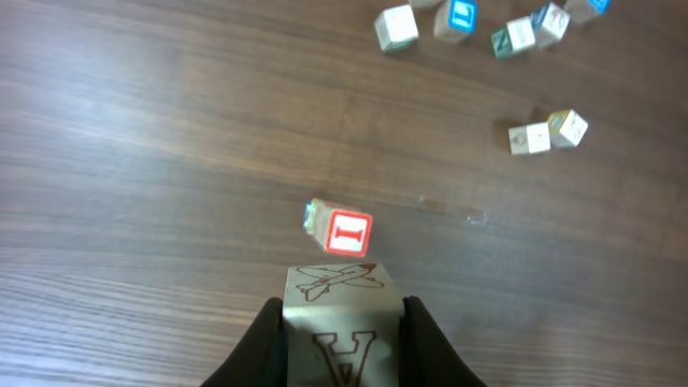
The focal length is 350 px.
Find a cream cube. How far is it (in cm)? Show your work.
Location: (567, 124)
Opposite edges: (548, 128), (587, 128)
Span in pixels = 587 - 548 = 39 px
Real span ~ 4.4 cm
Depth = focal length * real span / span in pixels = 350 * 4.4 / 39 = 39.5 cm
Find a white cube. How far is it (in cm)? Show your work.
Location: (395, 23)
Opposite edges: (377, 34), (415, 23)
Span in pixels = sqrt((415 - 377)**2 + (34 - 23)**2) = 40 px
Real span ~ 3.7 cm
Depth = focal length * real span / span in pixels = 350 * 3.7 / 40 = 32.4 cm
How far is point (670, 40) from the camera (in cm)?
45.4
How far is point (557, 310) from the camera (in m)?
0.436
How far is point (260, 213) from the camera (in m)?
0.343
